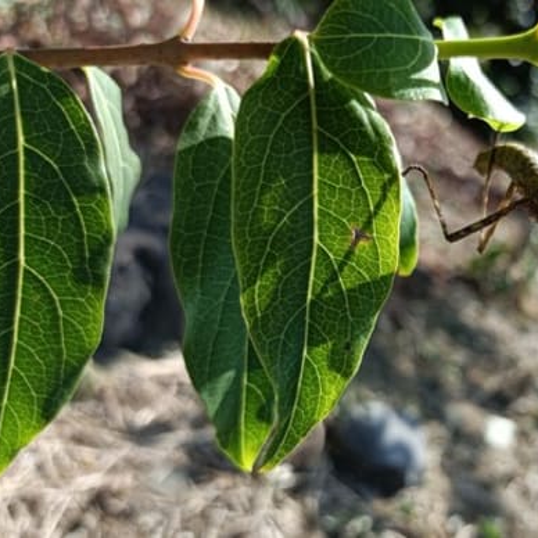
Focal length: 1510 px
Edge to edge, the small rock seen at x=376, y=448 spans 7 centimeters.
